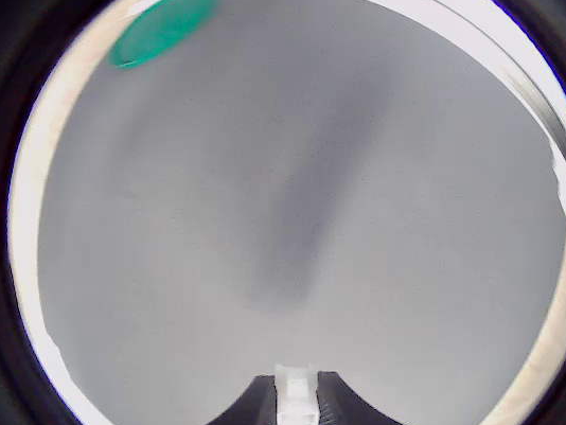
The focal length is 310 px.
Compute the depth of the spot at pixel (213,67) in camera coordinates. 12.2cm.
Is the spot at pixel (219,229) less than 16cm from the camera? Yes
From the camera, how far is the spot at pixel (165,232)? Around 11.9cm.
